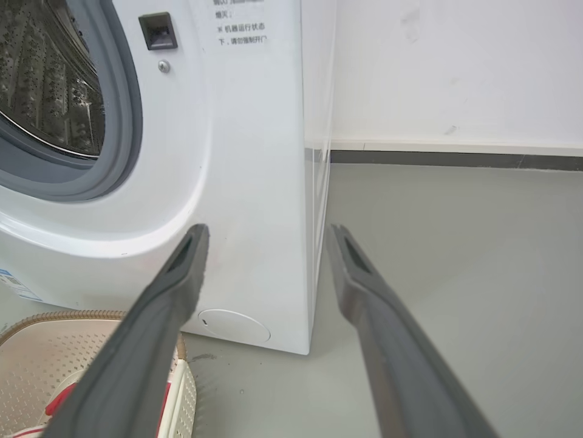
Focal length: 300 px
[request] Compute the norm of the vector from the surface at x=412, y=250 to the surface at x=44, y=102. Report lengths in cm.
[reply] roughly 79.9 cm
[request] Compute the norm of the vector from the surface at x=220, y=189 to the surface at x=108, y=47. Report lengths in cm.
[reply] roughly 13.4 cm
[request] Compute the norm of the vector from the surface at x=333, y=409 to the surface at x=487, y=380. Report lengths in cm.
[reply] roughly 23.8 cm
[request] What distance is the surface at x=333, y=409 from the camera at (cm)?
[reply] roughly 45.1 cm
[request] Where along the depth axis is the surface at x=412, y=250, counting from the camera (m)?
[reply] roughly 0.665 m
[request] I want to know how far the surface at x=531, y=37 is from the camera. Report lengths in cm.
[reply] roughly 64.3 cm
